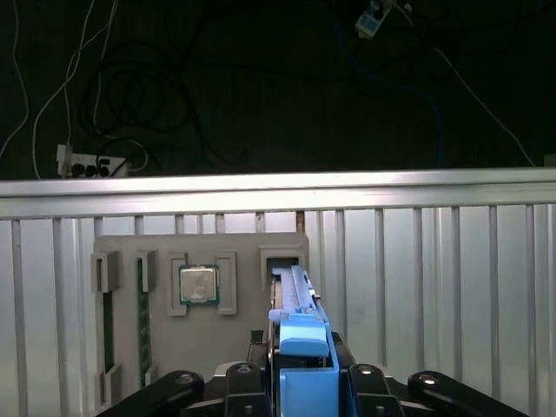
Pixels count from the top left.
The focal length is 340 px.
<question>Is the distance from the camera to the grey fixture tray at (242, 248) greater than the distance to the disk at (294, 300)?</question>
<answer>yes</answer>
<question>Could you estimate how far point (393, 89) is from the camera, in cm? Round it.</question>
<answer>119 centimeters</answer>
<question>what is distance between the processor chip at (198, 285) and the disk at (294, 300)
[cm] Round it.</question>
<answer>17 centimeters</answer>
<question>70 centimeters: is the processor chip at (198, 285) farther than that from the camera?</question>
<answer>no</answer>
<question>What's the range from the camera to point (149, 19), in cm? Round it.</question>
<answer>116 centimeters</answer>
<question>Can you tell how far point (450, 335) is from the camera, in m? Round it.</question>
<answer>0.35 meters</answer>
